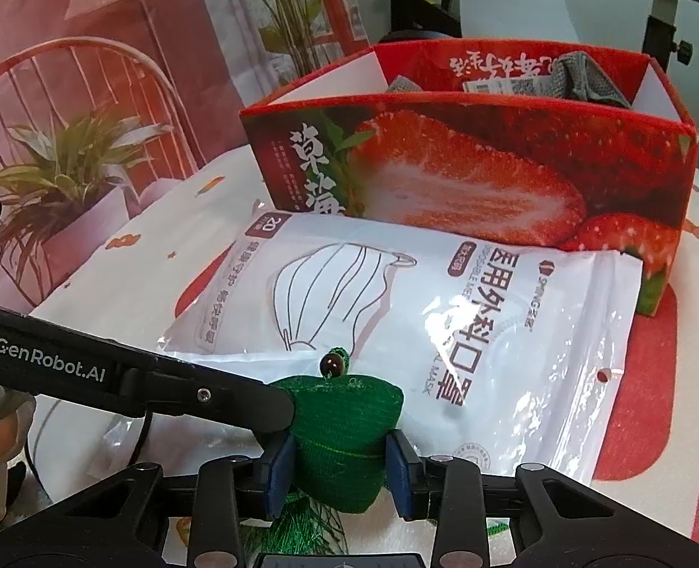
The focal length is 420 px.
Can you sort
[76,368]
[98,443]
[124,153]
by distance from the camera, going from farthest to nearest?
1. [124,153]
2. [98,443]
3. [76,368]

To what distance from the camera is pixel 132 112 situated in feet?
1.673

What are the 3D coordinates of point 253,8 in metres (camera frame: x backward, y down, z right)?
(-0.616, -0.503, -0.164)

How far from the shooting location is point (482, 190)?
0.780ft

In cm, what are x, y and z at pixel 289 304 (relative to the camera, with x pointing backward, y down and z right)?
(-25.8, 1.2, -3.7)

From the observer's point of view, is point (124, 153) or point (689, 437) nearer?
point (689, 437)

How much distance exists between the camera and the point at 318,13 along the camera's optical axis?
72.6 centimetres

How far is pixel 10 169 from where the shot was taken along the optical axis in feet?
1.252

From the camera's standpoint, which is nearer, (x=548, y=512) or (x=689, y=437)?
(x=548, y=512)

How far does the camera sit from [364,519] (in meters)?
0.172

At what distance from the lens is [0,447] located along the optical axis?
0.107 meters

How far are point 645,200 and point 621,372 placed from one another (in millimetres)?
92

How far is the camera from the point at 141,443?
239 millimetres

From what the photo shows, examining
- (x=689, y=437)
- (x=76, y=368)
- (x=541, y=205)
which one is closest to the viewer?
(x=76, y=368)

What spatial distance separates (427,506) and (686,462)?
0.534ft

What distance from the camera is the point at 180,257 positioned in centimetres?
41.7

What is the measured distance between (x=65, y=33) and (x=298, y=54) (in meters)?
0.446

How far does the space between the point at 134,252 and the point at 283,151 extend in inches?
10.74

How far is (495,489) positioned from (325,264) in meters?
0.196

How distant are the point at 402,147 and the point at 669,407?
0.714 feet

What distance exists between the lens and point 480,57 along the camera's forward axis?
1.229 feet

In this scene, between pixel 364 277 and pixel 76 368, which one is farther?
pixel 364 277

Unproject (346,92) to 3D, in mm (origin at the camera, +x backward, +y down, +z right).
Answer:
(-398, -198, -2)
